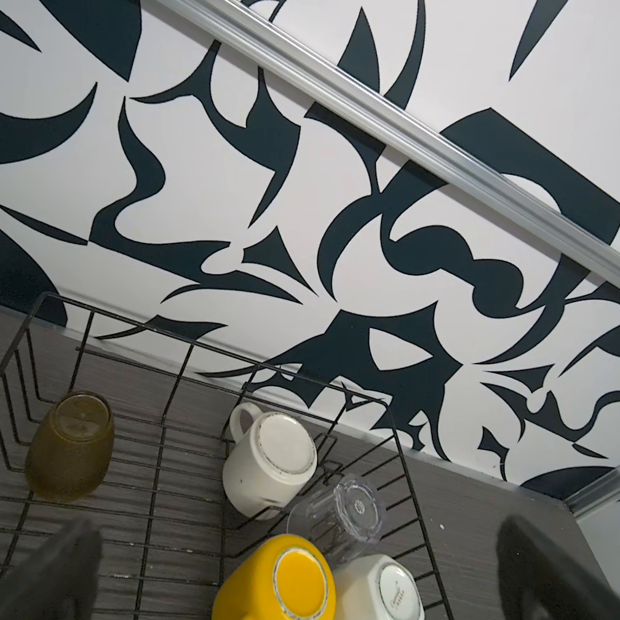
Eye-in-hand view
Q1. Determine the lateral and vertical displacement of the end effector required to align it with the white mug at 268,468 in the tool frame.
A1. 2.2cm left, 23.7cm down

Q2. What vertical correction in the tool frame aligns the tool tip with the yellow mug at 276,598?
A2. 23.8cm down

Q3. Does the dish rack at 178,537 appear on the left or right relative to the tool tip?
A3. left

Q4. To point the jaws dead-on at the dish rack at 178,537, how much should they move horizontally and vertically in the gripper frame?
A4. 11.8cm left, 30.6cm down

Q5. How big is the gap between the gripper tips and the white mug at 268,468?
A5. 34.1cm

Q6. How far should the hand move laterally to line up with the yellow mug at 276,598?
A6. 1.0cm left

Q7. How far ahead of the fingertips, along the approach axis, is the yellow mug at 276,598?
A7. 12.5cm

